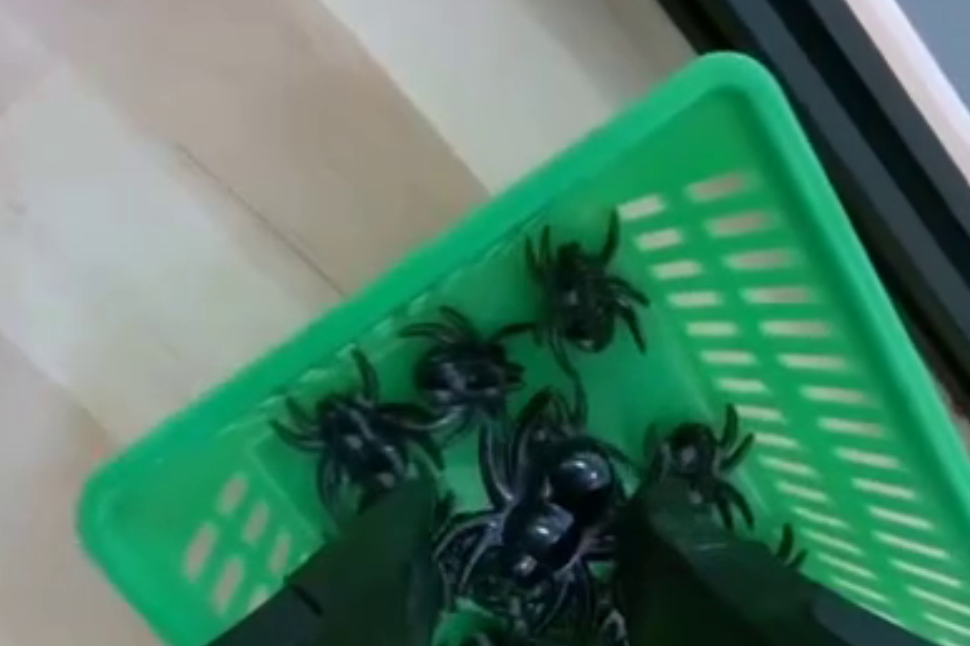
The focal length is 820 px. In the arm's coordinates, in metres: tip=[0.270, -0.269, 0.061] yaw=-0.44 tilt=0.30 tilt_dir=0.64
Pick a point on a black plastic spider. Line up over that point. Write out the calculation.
Black plastic spider: pixel (540, 524)
Where the gripper would land: (470, 456)
Offset right in the picture ≈ 0.014 m
Offset up in the picture ≈ -0.014 m
Picture right, in the arm's axes = (cos(yaw), sin(yaw)) = (cos(-0.44), sin(-0.44)) = (0.905, -0.426)
Picture up, in the arm's axes = (-sin(yaw), cos(yaw)) = (0.426, 0.905)
Move = offset right * picture right + offset up * picture up = 0.014 * (0.905, -0.426) + (-0.014) * (0.426, 0.905) = (0.007, -0.019) m
Goal = tip + move = (0.270, -0.269) + (0.007, -0.019) = (0.277, -0.288) m
Distance to move = sqrt(0.007^2 + (-0.019)^2) = 0.02025 m
Lined up before moving (within 0.02 m)? 0.02025 >= 0.02, so no
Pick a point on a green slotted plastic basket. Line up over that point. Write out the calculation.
Green slotted plastic basket: pixel (808, 319)
Where the gripper would land: (470, 456)
Offset right in the picture ≈ 0.049 m
Offset up in the picture ≈ 0.029 m
Picture right, in the arm's axes = (cos(yaw), sin(yaw)) = (cos(-0.44), sin(-0.44)) = (0.905, -0.426)
Picture up, in the arm's axes = (-sin(yaw), cos(yaw)) = (0.426, 0.905)
Move = offset right * picture right + offset up * picture up = 0.049 * (0.905, -0.426) + 0.029 * (0.426, 0.905) = (0.057, 0.005) m
Goal = tip + move = (0.270, -0.269) + (0.057, 0.005) = (0.327, -0.264) m
Distance to move = sqrt(0.057^2 + 0.005^2) = 0.057 m
Lined up before moving (within 0.02 m)? 0.057 >= 0.02, so no
